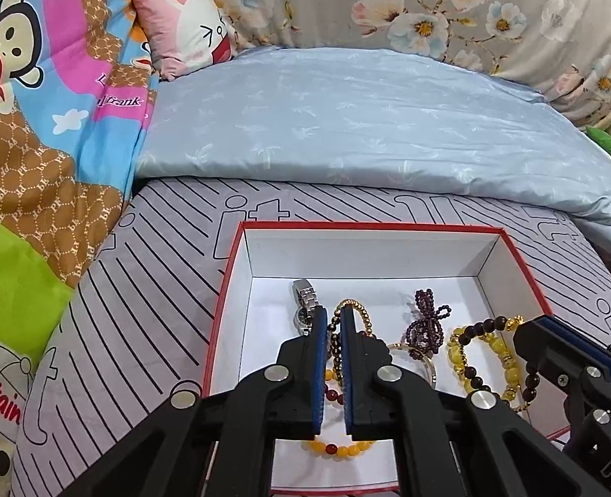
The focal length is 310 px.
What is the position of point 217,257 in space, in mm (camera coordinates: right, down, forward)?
(-87, 9, 291)

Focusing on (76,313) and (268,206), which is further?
(268,206)

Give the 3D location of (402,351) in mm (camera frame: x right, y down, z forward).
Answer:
(74, 82, 220)

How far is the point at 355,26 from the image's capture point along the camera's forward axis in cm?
84.0

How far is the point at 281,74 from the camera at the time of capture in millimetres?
681

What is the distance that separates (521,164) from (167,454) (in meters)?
0.560

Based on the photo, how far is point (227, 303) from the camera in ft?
0.626

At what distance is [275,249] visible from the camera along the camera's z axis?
24.9cm

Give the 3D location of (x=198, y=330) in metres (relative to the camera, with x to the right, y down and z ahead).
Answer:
(-0.088, 0.067, 0.232)

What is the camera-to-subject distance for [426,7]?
0.729m

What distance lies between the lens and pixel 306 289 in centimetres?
24.2

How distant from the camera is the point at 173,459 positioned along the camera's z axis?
49mm

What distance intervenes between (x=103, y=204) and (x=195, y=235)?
0.489 feet

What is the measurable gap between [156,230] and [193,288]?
103 mm

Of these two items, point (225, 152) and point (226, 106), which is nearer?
point (225, 152)

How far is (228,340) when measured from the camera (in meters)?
0.187

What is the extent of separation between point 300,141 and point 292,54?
0.632m

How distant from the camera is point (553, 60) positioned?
684mm

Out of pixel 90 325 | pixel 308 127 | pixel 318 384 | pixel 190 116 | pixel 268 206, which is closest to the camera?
pixel 318 384

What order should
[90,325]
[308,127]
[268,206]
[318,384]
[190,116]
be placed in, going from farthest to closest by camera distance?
[190,116] → [308,127] → [268,206] → [90,325] → [318,384]

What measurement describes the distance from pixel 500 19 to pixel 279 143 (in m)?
1.019

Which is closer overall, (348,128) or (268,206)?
(268,206)

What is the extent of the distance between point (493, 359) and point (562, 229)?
0.282 metres
